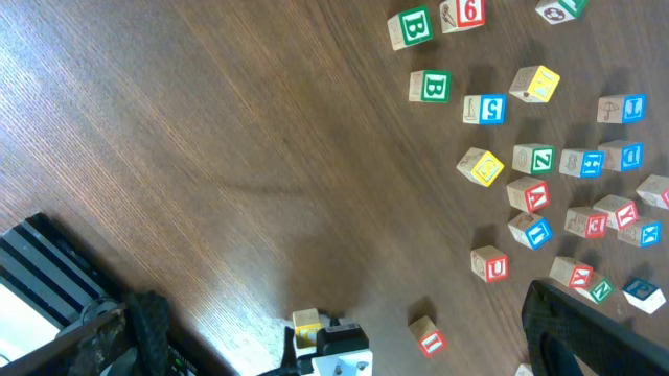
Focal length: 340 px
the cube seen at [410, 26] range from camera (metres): 0.319
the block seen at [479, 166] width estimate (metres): 0.042
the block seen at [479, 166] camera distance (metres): 0.370
